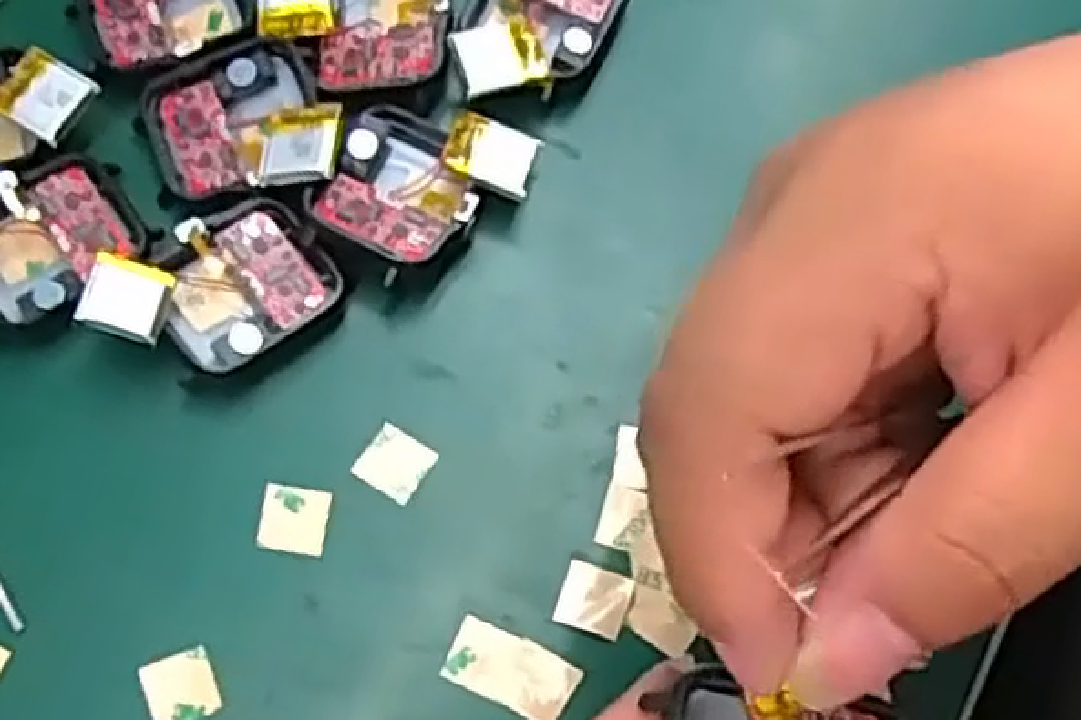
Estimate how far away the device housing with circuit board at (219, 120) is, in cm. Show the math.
Opposite edges: (151, 151), (315, 90)
Actual span: about 4.4 cm
Apparent span = sqrt((315 - 151)^2 + (151 - 90)^2) = 175 px
Focal length: about 1240 px
Distance from the camera = focal length * actual span / apparent span = 1240 * 4.4 / 175 = 31.2 cm
